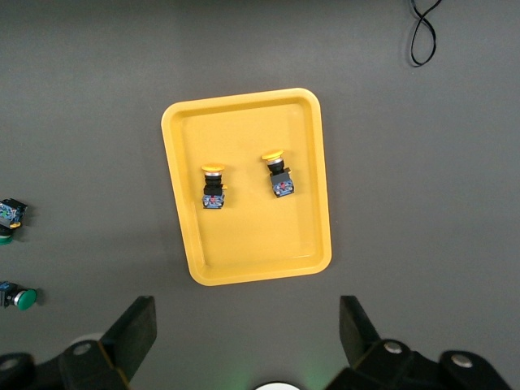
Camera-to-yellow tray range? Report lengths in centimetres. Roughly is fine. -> 60 cm from the camera.
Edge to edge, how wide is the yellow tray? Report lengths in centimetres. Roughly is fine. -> Best guess: 27 cm.
